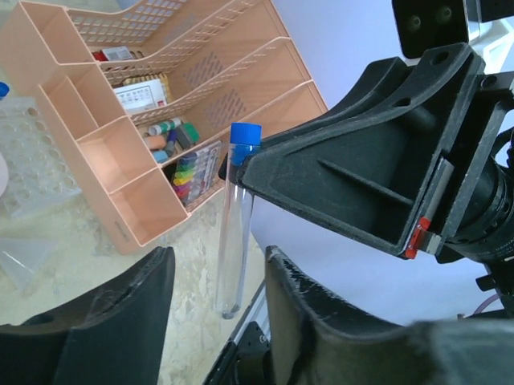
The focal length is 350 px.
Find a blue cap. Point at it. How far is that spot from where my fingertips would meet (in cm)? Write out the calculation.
Where the fingertips would meet: at (218, 254), depth ≈ 14.8 cm
Blue cap: at (246, 131), depth ≈ 13.6 cm
Ahead = object depth - fingertip depth = 13.6 - 14.8 = -1.2 cm
Right of the fingertips ≈ 1.2 cm
Down from the fingertips ≈ -5.0 cm
Total distance = sqrt(ahead^2 + right^2 + down^2) = sqrt((-1.2)^2 + 1.2^2 + (-5.0)^2) = 5.3 cm
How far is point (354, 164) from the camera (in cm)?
15.3
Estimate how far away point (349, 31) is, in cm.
58.4
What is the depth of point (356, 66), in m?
0.597
